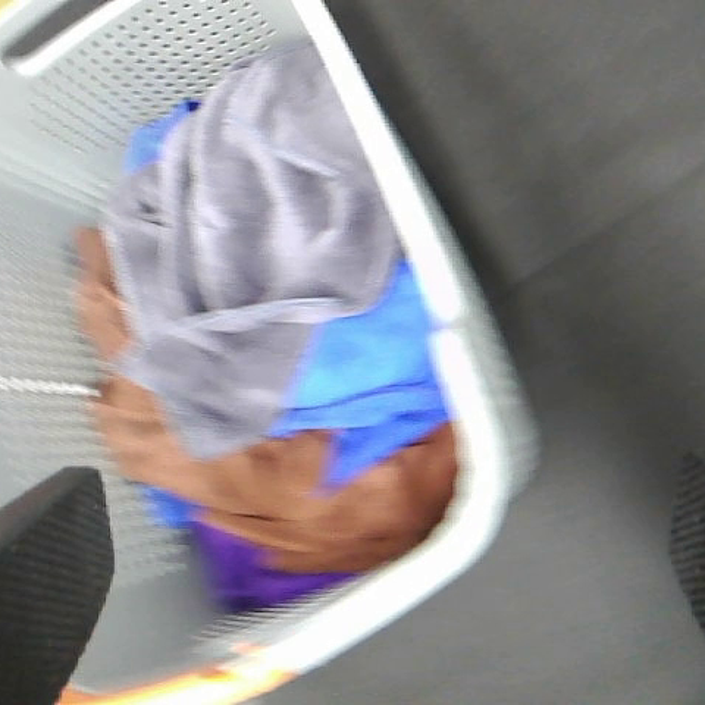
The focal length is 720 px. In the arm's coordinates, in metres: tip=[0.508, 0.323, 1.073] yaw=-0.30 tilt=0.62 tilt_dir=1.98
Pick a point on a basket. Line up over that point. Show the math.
Basket: pixel (485, 426)
Spot straight below the gripper: (617, 427)
Offset right in the picture ≈ -0.024 m
Offset up in the picture ≈ 0.007 m
Picture right, in the arm's axes = (cos(yaw), sin(yaw)) = (cos(-0.30), sin(-0.30)) = (0.955, -0.296)
Picture up, in the arm's axes = (-sin(yaw), cos(yaw)) = (0.296, 0.955)
Move = offset right · picture right + offset up · picture up = -0.024 · (0.955, -0.296) + 0.007 · (0.296, 0.955) = (-0.021, 0.014) m
Target = tip + move = (0.508, 0.323) + (-0.021, 0.014) = (0.487, 0.337) m
Length of the move = √((-0.021)² + 0.014²) = 0.025 m
Already lined up (within 0.02 m)? 0.025 ≥ 0.02, so no
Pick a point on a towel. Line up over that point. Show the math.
Towel: pixel (235, 250)
Spot straight below the gripper: (617, 427)
Offset right in the picture ≈ -0.216 m
Offset up in the picture ≈ 0.105 m
Picture right, in the arm's axes = (cos(yaw), sin(yaw)) = (cos(-0.30), sin(-0.30)) = (0.955, -0.296)
Picture up, in the arm's axes = (-sin(yaw), cos(yaw)) = (0.296, 0.955)
Move = offset right · picture right + offset up · picture up = -0.216 · (0.955, -0.296) + 0.105 · (0.296, 0.955) = (-0.175, 0.164) m
Target = tip + move = (0.508, 0.323) + (-0.175, 0.164) = (0.333, 0.487) m
Length of the move = √((-0.175)² + 0.164²) = 0.240 m
Already lined up (within 0.02 m)? 0.240 ≥ 0.02, so no
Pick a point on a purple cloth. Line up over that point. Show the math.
Purple cloth: pixel (265, 575)
Spot straight below the gripper: (617, 427)
Offset right in the picture ≈ -0.201 m
Offset up in the picture ≈ -0.092 m
Picture right, in the arm's axes = (cos(yaw), sin(yaw)) = (cos(-0.30), sin(-0.30)) = (0.955, -0.296)
Picture up, in the arm's axes = (-sin(yaw), cos(yaw)) = (0.296, 0.955)
Move = offset right · picture right + offset up · picture up = -0.201 · (0.955, -0.296) + (-0.092) · (0.296, 0.955) = (-0.219, -0.028) m
Target = tip + move = (0.508, 0.323) + (-0.219, -0.028) = (0.289, 0.295) m
Length of the move = √((-0.219)² + (-0.028)²) = 0.221 m
Already lined up (within 0.02 m)? 0.221 ≥ 0.02, so no
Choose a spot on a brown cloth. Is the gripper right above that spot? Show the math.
Brown cloth: pixel (303, 501)
Spot straight below the gripper: (617, 427)
Offset right in the picture ≈ -0.164 m
Offset up in the picture ≈ -0.044 m
Picture right, in the arm's axes = (cos(yaw), sin(yaw)) = (cos(-0.30), sin(-0.30)) = (0.955, -0.296)
Picture up, in the arm's axes = (-sin(yaw), cos(yaw)) = (0.296, 0.955)
Move = offset right · picture right + offset up · picture up = -0.164 · (0.955, -0.296) + (-0.044) · (0.296, 0.955) = (-0.170, 0.007) m
Target = tip + move = (0.508, 0.323) + (-0.170, 0.007) = (0.338, 0.330) m
Length of the move = √((-0.170)² + 0.007²) = 0.170 m
Lined up (within 0.02 m)? 0.170 ≥ 0.02, so no
